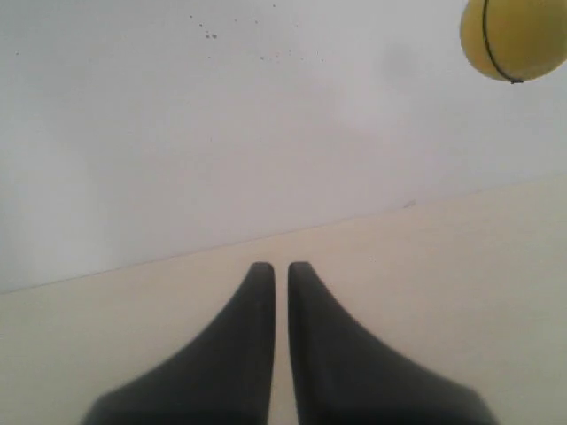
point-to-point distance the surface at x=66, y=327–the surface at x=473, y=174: 65.9cm
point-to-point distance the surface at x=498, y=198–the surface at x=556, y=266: 22.1cm
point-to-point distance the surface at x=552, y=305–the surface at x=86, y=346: 51.6cm
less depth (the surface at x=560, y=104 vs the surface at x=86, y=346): the surface at x=86, y=346
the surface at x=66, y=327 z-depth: 55.7cm
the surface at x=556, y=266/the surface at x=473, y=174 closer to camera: the surface at x=556, y=266
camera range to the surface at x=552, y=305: 46.0cm
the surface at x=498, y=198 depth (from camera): 73.0cm
